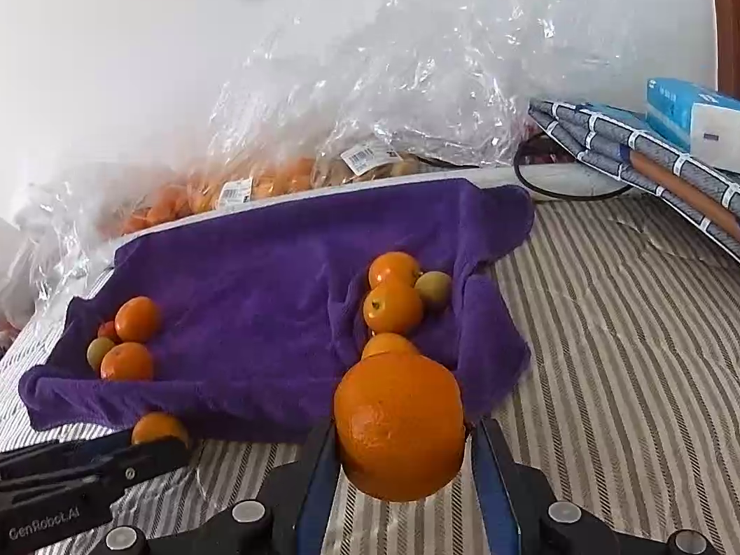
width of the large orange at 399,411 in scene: 3.4 cm
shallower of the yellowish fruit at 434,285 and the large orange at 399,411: the large orange
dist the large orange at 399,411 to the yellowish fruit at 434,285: 14.8 cm
